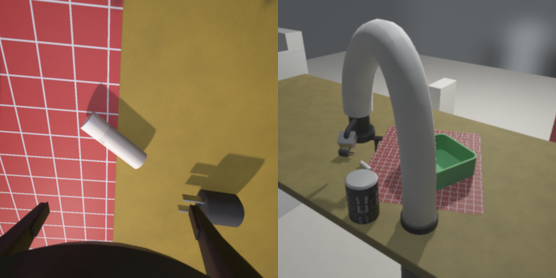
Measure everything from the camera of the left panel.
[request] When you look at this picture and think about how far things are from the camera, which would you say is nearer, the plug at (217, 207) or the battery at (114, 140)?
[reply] That's the battery.
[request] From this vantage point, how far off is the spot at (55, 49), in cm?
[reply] It's roughly 12.4 cm from the lens.
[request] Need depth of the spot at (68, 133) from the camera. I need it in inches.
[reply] Close to 6.0 in.
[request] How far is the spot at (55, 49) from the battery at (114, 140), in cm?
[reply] 6.5 cm
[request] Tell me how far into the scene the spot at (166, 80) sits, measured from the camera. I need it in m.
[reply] It's roughly 0.134 m from the lens.
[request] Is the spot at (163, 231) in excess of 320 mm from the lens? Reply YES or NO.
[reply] NO
